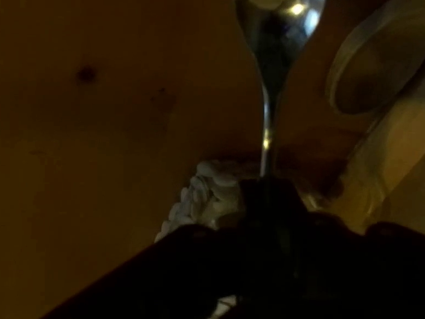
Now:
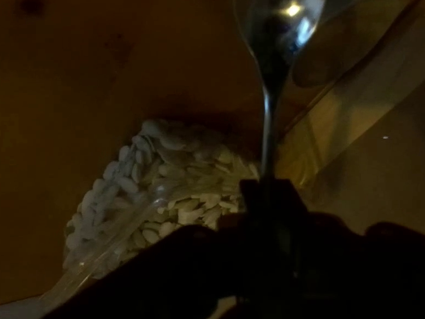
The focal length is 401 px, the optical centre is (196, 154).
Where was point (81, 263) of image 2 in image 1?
hidden
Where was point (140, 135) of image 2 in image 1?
[195, 176]
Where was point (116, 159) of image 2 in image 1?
[178, 201]
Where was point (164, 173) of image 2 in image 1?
[218, 209]
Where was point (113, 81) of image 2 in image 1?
[164, 129]
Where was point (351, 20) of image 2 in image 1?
[387, 42]
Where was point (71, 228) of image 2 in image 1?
hidden
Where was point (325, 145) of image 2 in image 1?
[388, 170]
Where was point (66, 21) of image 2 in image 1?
[115, 82]
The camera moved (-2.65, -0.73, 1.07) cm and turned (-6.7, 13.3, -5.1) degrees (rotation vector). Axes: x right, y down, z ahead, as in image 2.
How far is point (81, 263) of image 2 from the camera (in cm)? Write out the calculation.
Same point in image 1: hidden, so can't triangulate
Depth: about 25.7 cm
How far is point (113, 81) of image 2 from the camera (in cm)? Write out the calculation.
Same point in image 1: (164, 129)
Lens distortion: small
With the camera's turn undone = (164, 129) rotated by (6.7, -13.3, 5.1) degrees = (70, 72)
Parallax in x = 70 - 113 = -43 px
Pixels from centre = 70 - 196 = -126 px
Depth = (focal length * move right - pixels from centre * move ahead) / parallax = (401 * (-2.65) - (-126) * 1.07) / (-43) = (-1062.65 - (-134.82)) / (-43) = -927.83 / (-43) = 21.6 cm
